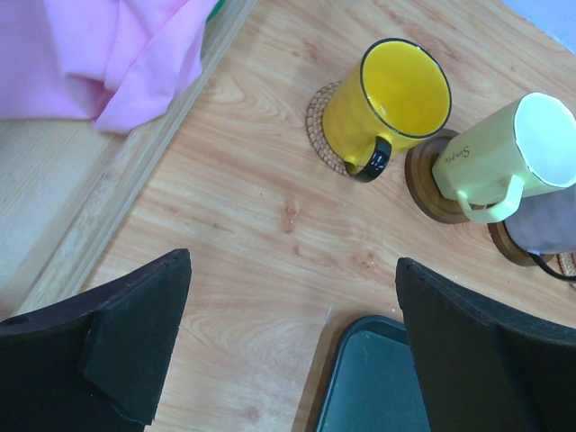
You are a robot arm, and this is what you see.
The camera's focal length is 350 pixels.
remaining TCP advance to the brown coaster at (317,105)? ~23.6 cm
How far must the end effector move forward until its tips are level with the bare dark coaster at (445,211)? ~17.3 cm
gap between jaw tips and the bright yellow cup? ~26.3 cm
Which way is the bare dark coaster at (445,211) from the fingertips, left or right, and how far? right 16.1 cm
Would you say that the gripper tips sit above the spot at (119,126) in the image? no
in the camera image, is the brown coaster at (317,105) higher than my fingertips yes
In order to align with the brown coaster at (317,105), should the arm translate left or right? right
